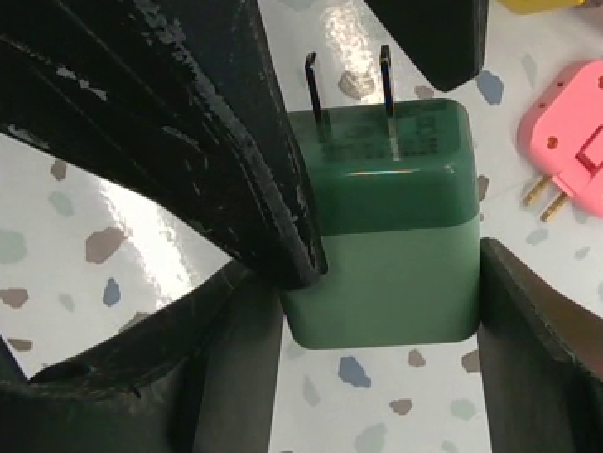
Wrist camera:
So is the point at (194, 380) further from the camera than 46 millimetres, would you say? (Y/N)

Y

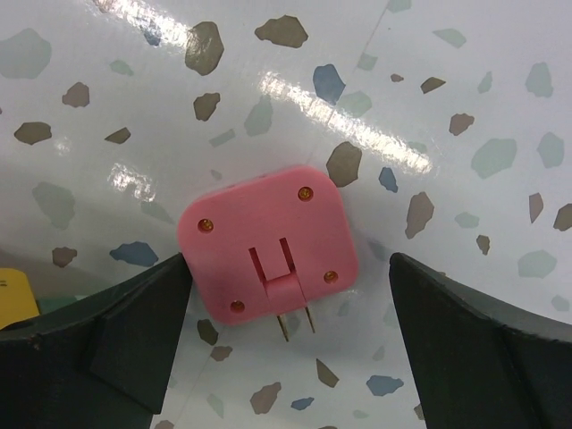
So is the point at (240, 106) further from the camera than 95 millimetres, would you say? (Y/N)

Y

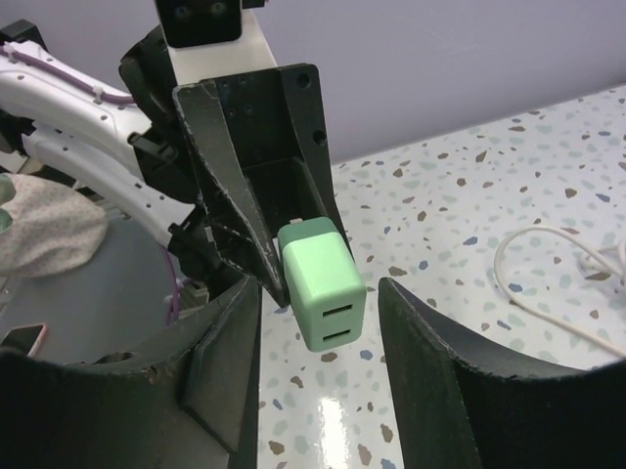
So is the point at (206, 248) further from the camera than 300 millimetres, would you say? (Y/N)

Y

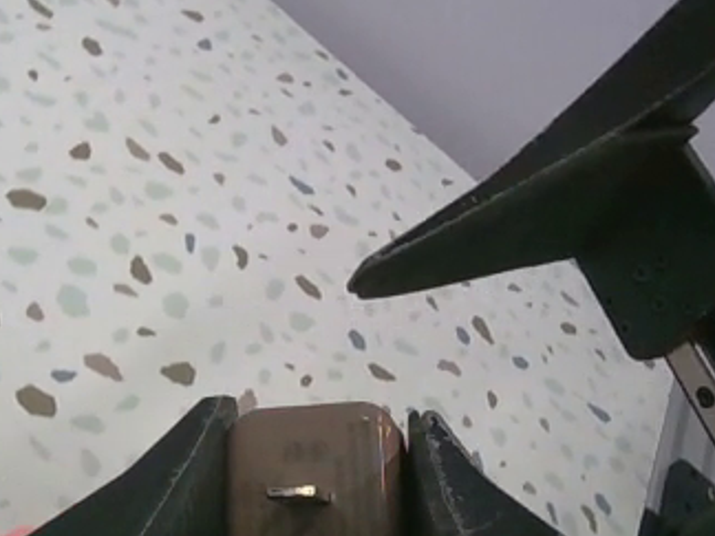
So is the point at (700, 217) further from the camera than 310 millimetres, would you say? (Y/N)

N

